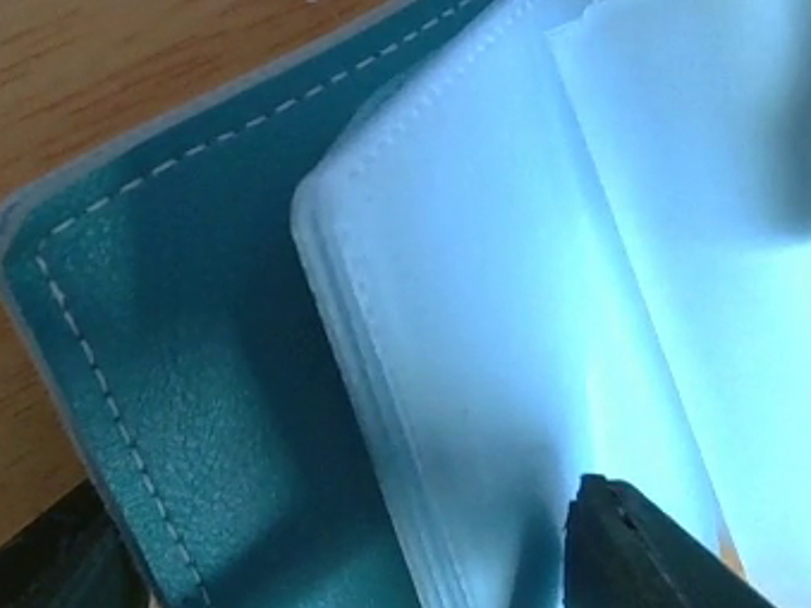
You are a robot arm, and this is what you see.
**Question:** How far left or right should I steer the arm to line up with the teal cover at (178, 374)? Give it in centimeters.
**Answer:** It comes to 1.4 centimeters left.

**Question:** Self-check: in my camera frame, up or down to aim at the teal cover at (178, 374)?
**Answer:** Camera frame says up.

